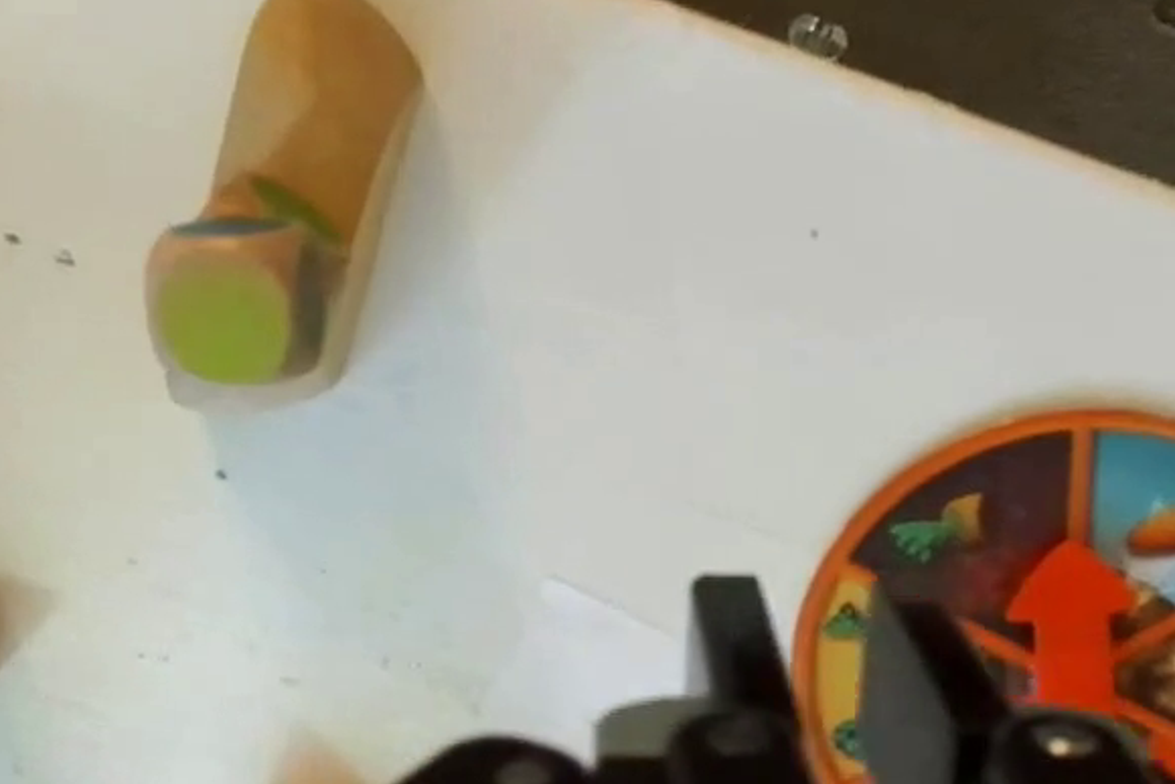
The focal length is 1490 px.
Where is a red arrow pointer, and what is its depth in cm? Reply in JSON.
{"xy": [1074, 594], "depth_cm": 25.3}
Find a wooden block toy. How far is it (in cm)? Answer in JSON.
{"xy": [256, 276], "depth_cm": 18.7}
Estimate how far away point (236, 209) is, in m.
0.205
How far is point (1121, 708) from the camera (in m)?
0.264
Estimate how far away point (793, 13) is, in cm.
122.1
